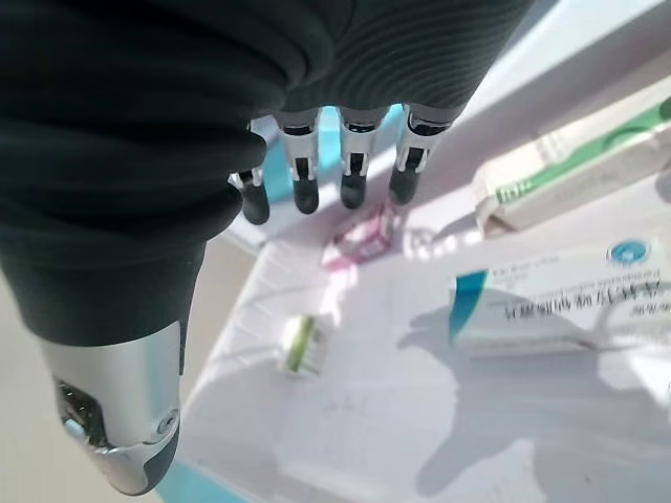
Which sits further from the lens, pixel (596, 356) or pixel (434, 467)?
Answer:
pixel (434, 467)
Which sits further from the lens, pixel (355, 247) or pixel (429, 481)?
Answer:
pixel (355, 247)
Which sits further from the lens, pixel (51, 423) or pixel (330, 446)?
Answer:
pixel (51, 423)
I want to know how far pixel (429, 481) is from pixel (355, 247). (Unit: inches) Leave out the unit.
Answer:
8.8
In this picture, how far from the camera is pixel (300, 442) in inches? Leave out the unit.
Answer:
11.5
